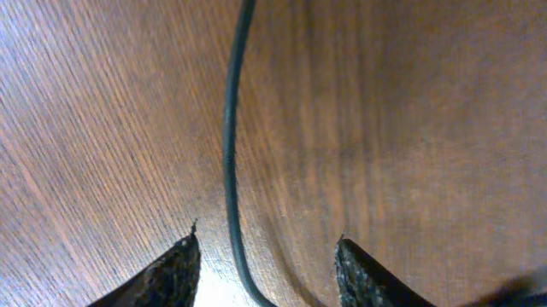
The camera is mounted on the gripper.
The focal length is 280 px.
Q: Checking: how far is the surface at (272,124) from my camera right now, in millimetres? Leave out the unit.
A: 109
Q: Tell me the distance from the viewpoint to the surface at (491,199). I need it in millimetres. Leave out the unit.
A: 127
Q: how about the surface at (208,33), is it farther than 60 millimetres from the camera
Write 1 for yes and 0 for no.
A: 1
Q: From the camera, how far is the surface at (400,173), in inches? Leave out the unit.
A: 4.7
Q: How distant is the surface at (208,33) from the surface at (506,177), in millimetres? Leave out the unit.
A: 142
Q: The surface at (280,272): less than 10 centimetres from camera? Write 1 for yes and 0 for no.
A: 0
